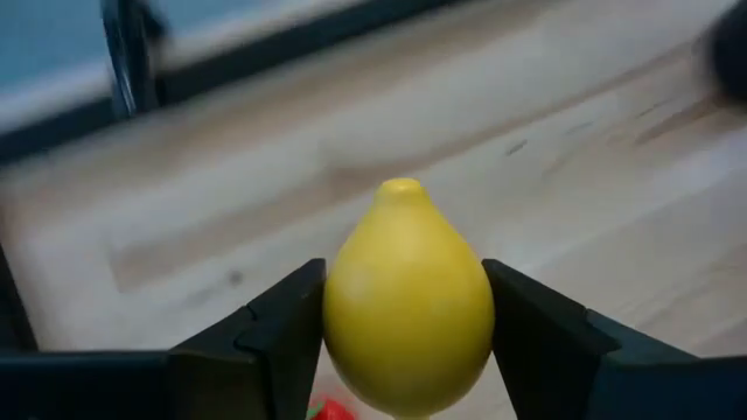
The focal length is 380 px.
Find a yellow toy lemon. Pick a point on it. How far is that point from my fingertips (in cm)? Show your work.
Where the fingertips would meet: at (411, 279), depth: about 11.0 cm
Yellow toy lemon: at (409, 296), depth: about 8.0 cm
Ahead = object depth - fingertip depth = 8.0 - 11.0 = -3.0 cm
Right of the fingertips: about -0.3 cm
Down from the fingertips: about -0.1 cm
Distance = sqrt(ahead^2 + right^2 + down^2) = sqrt((-3.0)^2 + (-0.3)^2 + (-0.1)^2) = 3.0 cm
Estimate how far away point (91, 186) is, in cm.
22.6
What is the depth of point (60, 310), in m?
0.216
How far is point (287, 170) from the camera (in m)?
0.236
